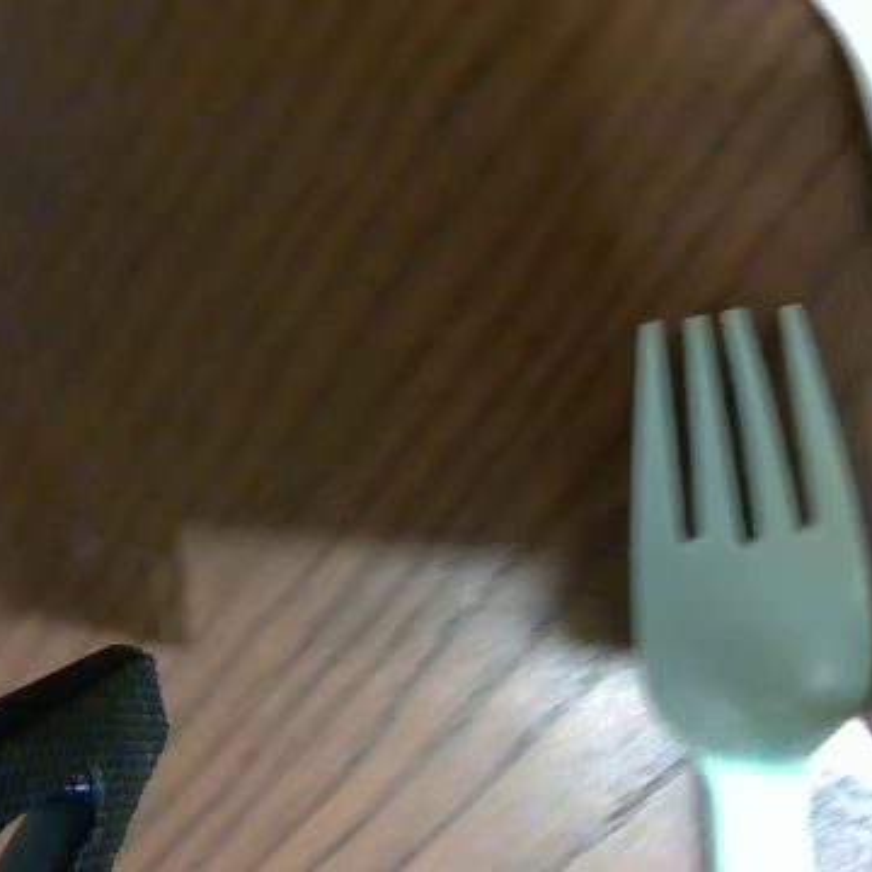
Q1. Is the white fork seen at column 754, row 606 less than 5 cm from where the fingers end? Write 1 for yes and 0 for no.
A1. 1

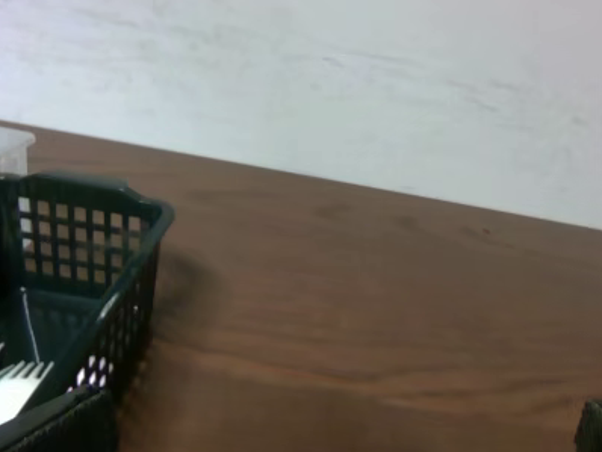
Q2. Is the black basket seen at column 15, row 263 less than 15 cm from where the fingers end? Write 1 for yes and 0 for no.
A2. 0

